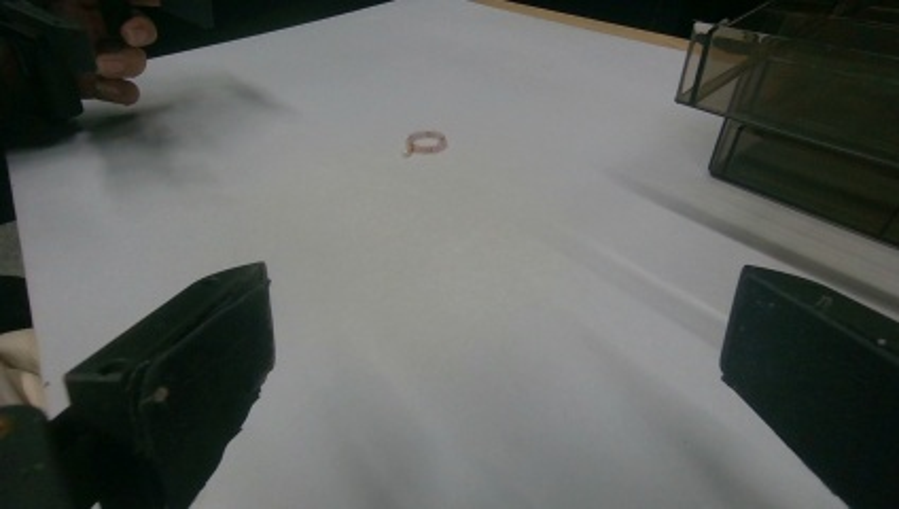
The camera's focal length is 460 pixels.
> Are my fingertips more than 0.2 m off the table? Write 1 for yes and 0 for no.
0
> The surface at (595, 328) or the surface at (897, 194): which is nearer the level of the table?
surface at (595, 328)
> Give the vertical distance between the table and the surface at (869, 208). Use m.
0.015
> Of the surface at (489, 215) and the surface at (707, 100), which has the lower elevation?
surface at (489, 215)
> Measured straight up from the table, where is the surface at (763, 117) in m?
0.069
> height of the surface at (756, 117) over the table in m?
0.068
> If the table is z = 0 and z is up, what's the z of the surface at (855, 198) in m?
0.018
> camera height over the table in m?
0.147
